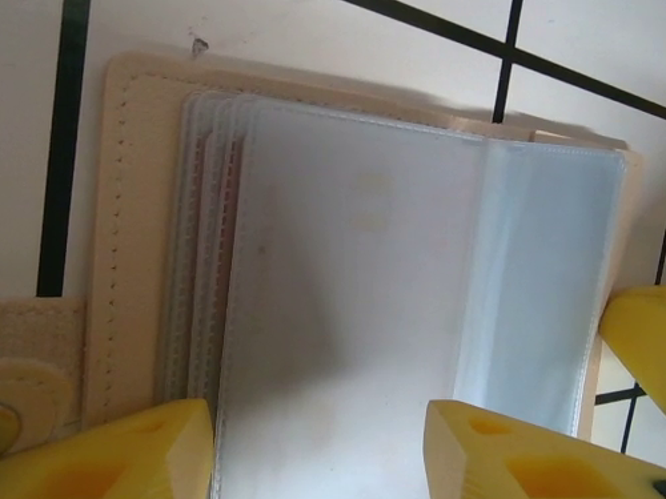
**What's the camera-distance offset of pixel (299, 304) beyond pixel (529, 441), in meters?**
around 0.026 m

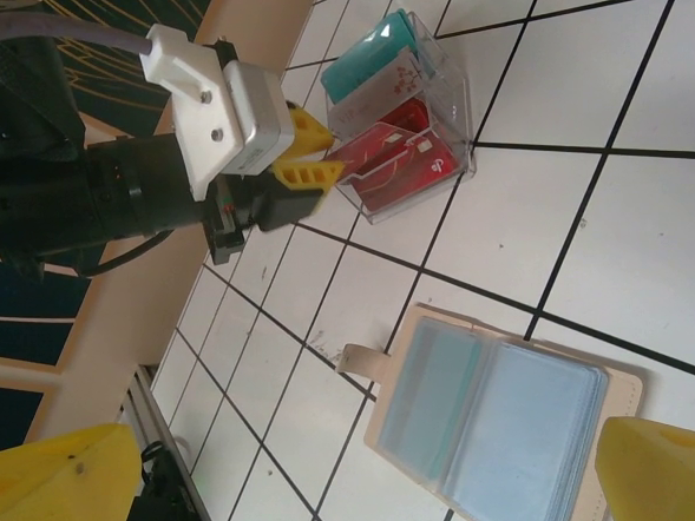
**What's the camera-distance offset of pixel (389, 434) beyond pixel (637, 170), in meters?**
around 0.058 m

